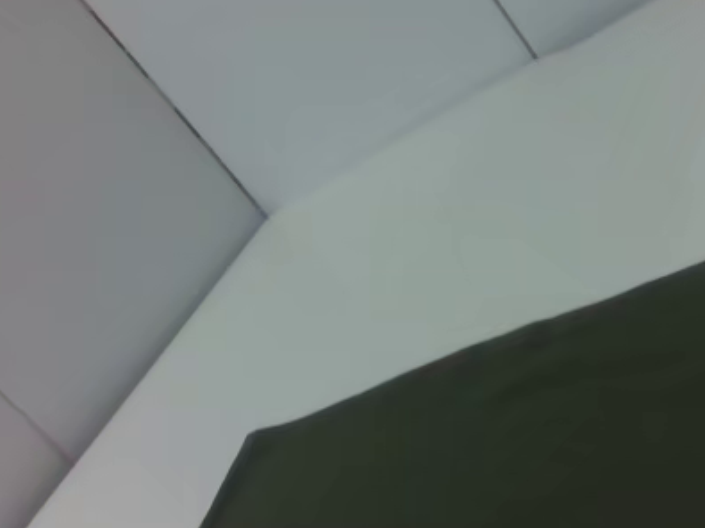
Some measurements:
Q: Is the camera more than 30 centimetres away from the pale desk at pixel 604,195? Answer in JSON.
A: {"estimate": true}
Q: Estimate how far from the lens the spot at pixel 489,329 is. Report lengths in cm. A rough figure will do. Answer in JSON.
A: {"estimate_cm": 63}
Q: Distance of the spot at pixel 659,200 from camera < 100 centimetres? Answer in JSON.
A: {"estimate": true}
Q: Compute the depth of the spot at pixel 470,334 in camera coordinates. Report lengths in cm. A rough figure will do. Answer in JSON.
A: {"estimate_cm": 65}
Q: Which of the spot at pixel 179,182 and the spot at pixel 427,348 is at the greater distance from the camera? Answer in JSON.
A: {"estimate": "spot at pixel 179,182"}
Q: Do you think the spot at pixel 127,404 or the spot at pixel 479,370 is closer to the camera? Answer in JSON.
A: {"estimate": "spot at pixel 479,370"}
